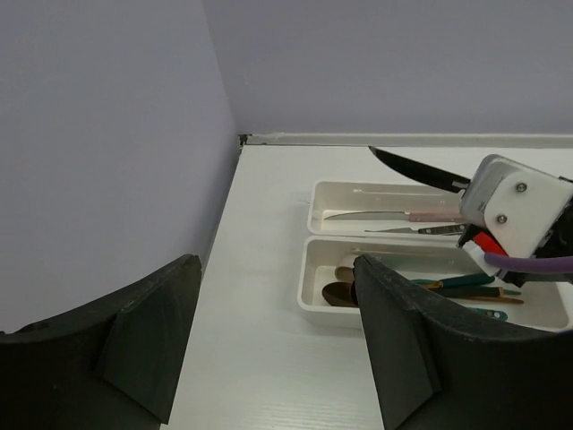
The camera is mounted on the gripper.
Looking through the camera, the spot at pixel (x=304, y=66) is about 570 mm away.
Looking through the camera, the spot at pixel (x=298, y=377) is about 387 mm away.
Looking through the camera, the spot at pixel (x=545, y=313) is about 374 mm away.
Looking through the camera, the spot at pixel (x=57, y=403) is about 63 mm away.
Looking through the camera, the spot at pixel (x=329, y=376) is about 385 mm away.
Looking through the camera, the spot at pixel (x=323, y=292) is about 415 mm away.
